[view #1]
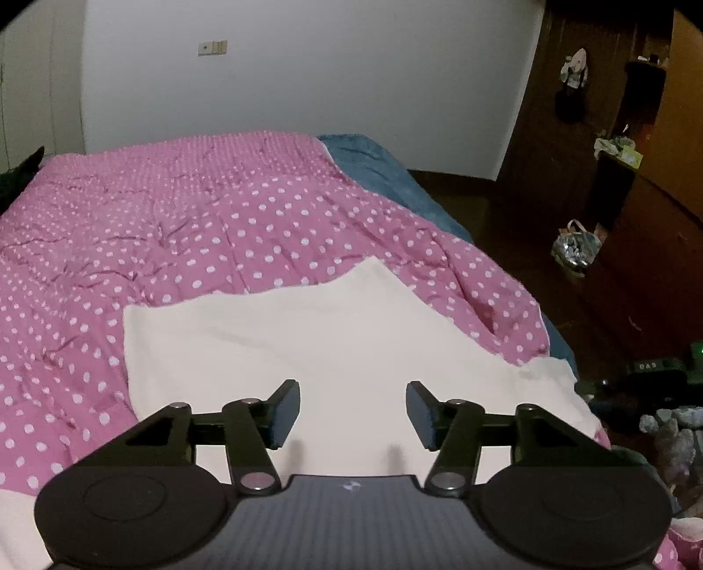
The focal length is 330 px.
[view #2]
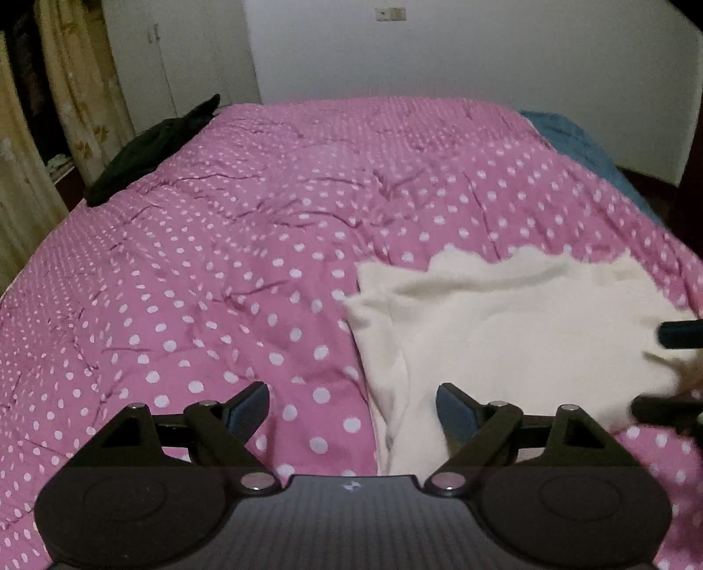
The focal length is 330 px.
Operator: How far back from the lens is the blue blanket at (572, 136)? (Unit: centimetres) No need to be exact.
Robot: roughly 73 cm
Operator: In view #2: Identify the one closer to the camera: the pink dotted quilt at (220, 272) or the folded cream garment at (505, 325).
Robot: the folded cream garment
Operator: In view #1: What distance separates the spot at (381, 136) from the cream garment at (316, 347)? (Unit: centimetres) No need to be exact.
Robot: roughly 224 cm
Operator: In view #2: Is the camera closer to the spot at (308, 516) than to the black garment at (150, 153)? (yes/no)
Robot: yes
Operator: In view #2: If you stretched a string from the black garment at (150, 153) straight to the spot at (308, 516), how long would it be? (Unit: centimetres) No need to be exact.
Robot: roughly 110 cm
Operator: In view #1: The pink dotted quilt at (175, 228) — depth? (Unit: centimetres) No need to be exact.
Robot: roughly 38 cm
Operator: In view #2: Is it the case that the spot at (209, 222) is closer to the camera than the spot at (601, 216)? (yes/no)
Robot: no
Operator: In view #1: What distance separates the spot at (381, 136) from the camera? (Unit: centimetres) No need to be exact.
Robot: roughly 210 cm
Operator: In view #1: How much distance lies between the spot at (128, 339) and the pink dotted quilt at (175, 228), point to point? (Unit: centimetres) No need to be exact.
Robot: roughly 21 cm
